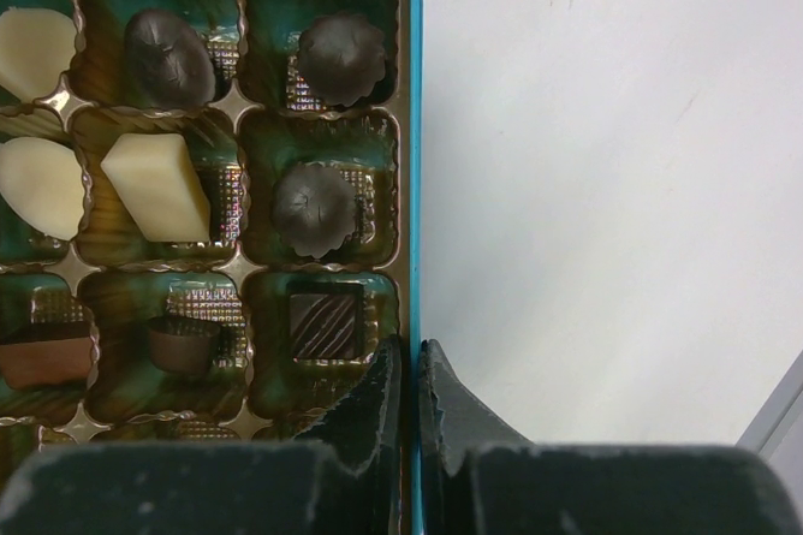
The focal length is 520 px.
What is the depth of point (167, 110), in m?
0.159
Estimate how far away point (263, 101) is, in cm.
15.9
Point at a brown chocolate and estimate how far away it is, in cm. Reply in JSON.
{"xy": [42, 357], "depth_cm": 16.4}
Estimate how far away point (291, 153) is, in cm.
17.1
